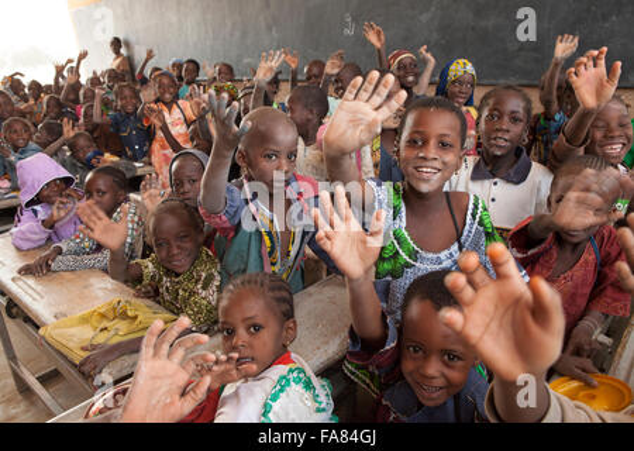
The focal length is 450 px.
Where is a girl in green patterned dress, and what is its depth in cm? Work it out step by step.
Location: (420, 190)
Endpoints: (372, 72), (437, 269)
Size in the image = sqrt((437 - 372)^2 + (269 - 72)^2) = 207 px
Actual size ≈ 47.8 cm
Depth = focal length * actual size / size in the image = 450 * 47.8 / 207 = 103.9 cm
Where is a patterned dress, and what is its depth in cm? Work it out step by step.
Location: (414, 258)
Endpoints: (376, 265), (489, 217)
Size in the image = sqrt((489 - 376)^2 + (265 - 217)^2) = 123 px
Actual size ≈ 28.5 cm
Depth = focal length * actual size / size in the image = 450 * 28.5 / 123 = 104.3 cm
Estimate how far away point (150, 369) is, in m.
0.721
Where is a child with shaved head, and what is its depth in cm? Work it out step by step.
Location: (258, 195)
Endpoints: (224, 95), (293, 292)
Size in the image = sqrt((293 - 224)^2 + (292 - 95)^2) = 209 px
Actual size ≈ 58.7 cm
Depth = focal length * actual size / size in the image = 450 * 58.7 / 209 = 126.4 cm
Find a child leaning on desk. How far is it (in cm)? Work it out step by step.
Location: (159, 271)
Endpoints: (137, 350), (157, 206)
Size in the image = sqrt((157 - 137)^2 + (350 - 206)^2) = 145 px
Actual size ≈ 41.5 cm
Depth = focal length * actual size / size in the image = 450 * 41.5 / 145 = 128.8 cm
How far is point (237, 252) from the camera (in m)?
1.278
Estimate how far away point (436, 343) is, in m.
0.844
